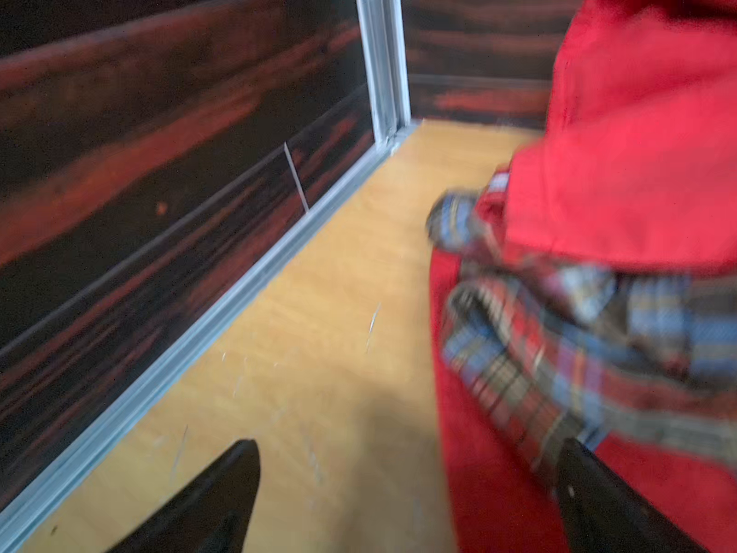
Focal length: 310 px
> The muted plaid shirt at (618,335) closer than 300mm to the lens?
yes
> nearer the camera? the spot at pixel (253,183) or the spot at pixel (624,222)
spot at pixel (624,222)
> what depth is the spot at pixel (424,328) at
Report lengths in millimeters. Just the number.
205
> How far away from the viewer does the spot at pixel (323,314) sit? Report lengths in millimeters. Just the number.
232
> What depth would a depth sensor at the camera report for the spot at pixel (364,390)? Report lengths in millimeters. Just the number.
185
